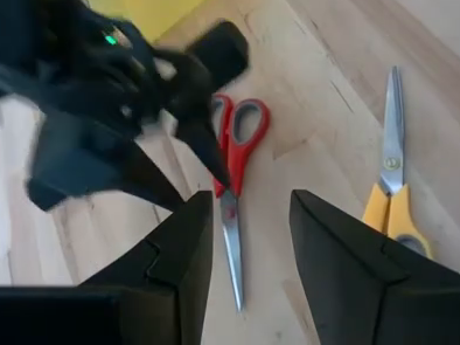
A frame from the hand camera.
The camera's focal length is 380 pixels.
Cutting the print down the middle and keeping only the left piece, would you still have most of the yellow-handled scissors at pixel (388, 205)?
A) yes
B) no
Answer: B
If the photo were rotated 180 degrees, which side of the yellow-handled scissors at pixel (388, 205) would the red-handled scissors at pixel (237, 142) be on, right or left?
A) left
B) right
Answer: B
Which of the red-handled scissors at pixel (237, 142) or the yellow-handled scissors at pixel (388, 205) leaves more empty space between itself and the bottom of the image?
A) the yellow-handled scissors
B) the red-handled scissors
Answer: B
